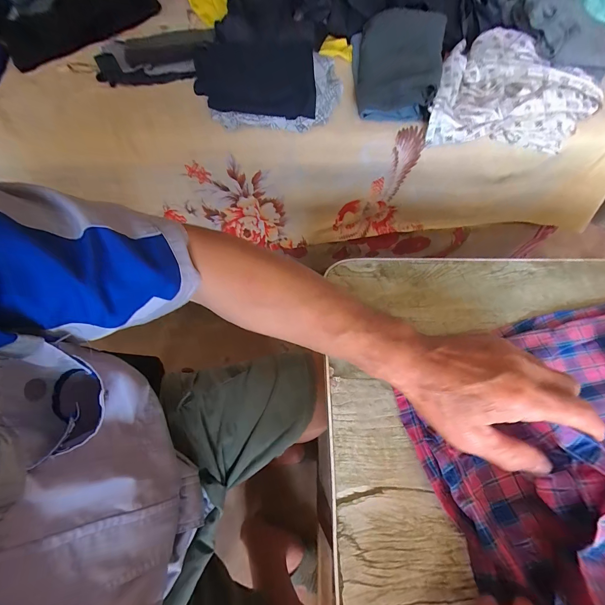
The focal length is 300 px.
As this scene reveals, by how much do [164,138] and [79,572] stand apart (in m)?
0.628

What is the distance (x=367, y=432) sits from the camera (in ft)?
0.863

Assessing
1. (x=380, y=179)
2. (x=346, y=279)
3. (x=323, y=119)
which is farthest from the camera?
(x=380, y=179)

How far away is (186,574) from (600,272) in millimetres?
616

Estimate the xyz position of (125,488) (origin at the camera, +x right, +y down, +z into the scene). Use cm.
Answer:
(-15.7, 16.5, 25.7)

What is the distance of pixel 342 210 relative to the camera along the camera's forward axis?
680mm

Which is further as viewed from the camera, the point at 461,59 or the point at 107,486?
the point at 461,59

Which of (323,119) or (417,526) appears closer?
(417,526)

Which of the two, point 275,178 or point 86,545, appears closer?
point 86,545

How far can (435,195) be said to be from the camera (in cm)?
66.3

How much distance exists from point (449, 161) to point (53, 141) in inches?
32.22

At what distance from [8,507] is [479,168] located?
2.606 feet

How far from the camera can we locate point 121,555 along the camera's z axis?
0.807 ft

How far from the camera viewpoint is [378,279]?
33.9cm

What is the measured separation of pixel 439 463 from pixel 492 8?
0.837m

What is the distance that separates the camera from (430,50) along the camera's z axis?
601 mm

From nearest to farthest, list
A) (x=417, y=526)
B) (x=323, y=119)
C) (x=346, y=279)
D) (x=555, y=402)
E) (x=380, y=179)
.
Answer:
(x=555, y=402) < (x=417, y=526) < (x=346, y=279) < (x=323, y=119) < (x=380, y=179)

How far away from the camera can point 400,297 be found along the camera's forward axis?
328 mm

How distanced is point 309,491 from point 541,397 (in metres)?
0.677

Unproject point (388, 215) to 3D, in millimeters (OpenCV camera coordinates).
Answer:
(201, -199, 704)

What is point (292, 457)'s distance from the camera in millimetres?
760

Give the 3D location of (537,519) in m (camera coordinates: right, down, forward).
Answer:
(0.185, 0.172, 0.231)

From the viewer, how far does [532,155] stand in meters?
0.590
